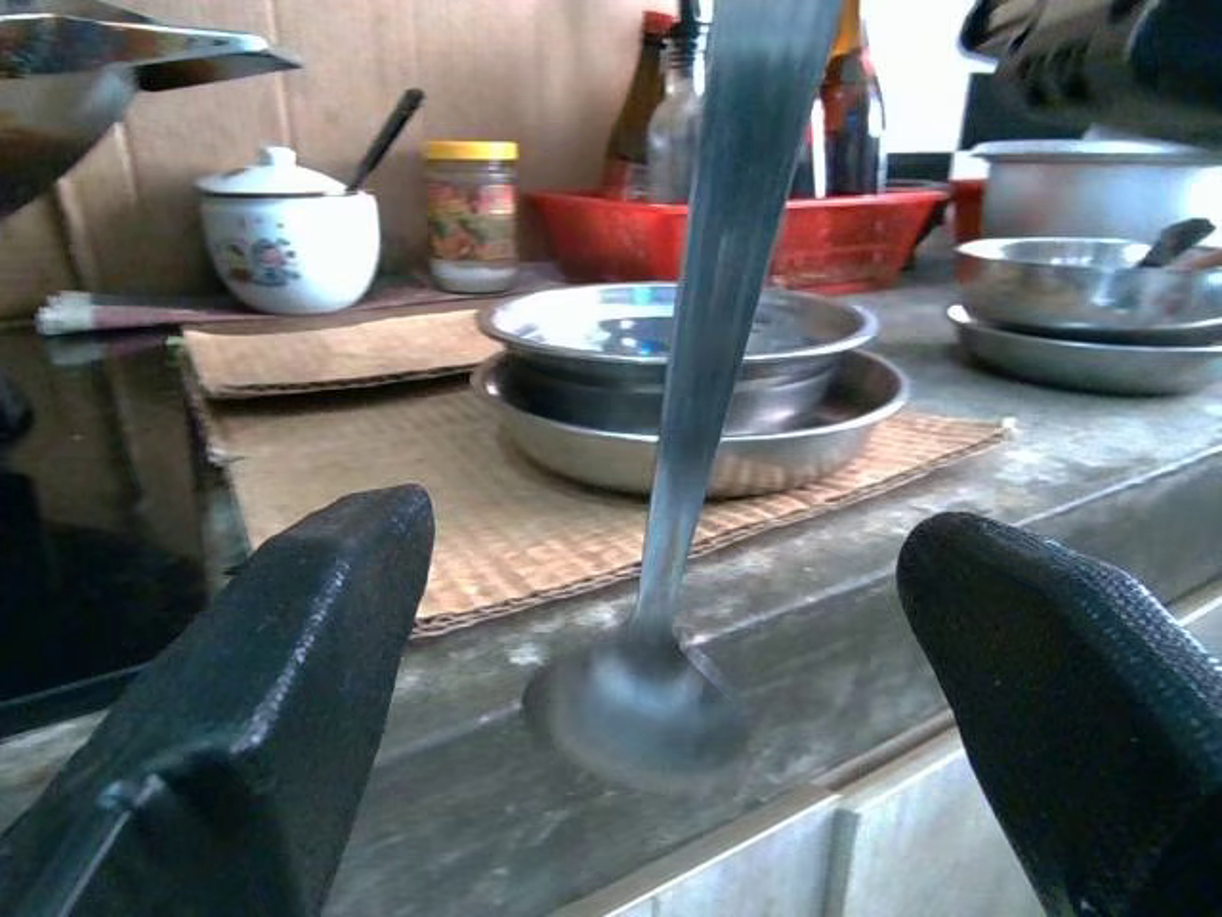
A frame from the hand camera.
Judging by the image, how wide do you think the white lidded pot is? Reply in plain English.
About 12.0 cm, judging by the image.
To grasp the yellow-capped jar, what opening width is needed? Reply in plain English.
Roughly 7.3 cm.
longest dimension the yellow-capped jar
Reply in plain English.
It comes to about 11.7 cm.
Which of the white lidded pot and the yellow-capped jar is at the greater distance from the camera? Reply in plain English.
Looks like the yellow-capped jar.
